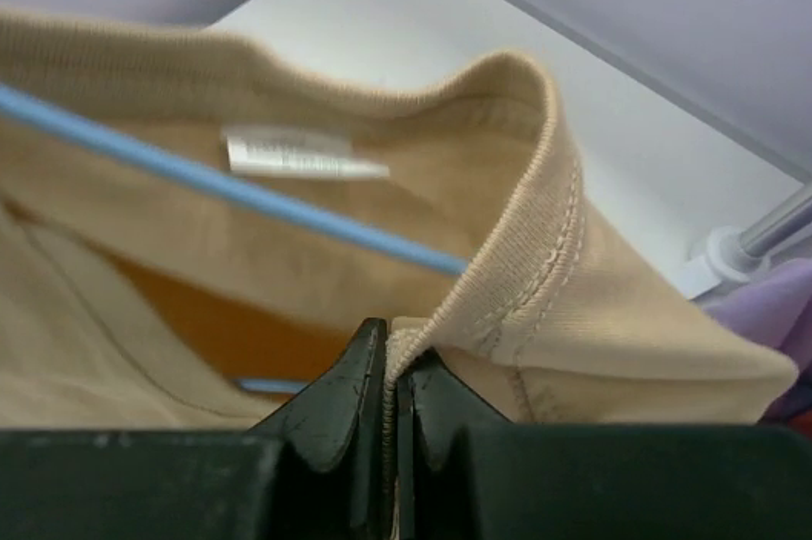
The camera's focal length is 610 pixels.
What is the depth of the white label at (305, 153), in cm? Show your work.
True size ~ 1.0 cm
Edges: (304, 178), (307, 132)
Size in the image = sqrt((307 - 304)**2 + (178 - 132)**2) = 46 px
Depth = focal length * true size / size in the image = 610 * 1.0 / 46 = 13.3 cm
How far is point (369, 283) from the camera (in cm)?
14.4
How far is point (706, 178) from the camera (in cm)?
58.7
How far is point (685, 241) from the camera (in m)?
0.553
